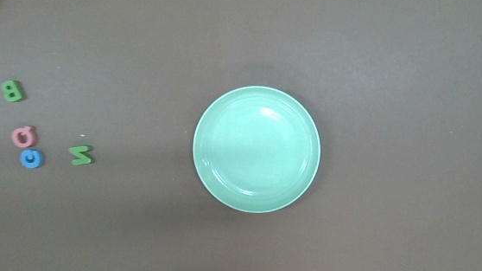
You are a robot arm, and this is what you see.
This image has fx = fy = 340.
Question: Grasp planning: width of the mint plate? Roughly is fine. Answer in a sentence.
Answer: The estimated width of the mint plate is 20 cm.

